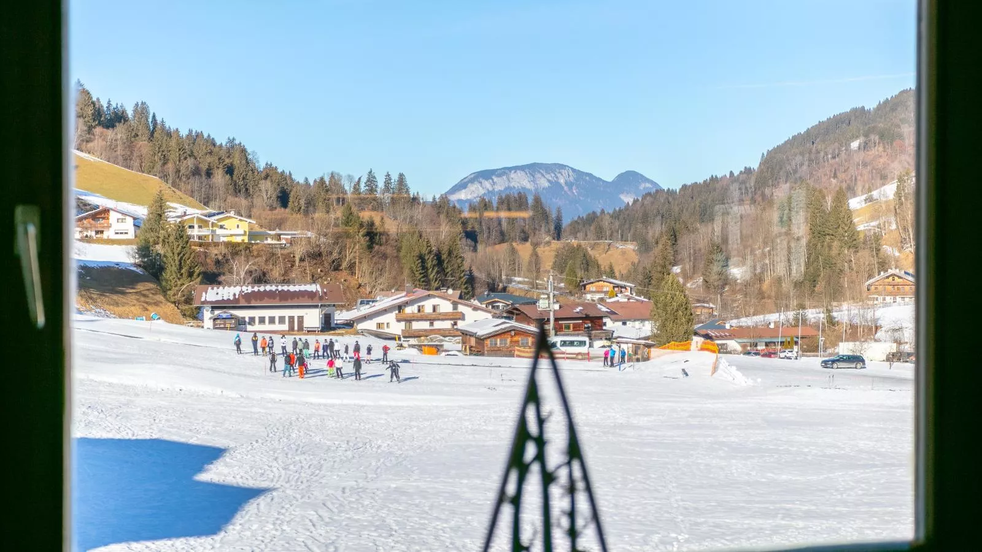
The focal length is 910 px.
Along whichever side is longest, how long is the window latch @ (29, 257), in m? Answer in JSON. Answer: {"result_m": 0.120}
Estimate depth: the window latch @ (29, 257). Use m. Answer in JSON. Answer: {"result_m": 0.888}
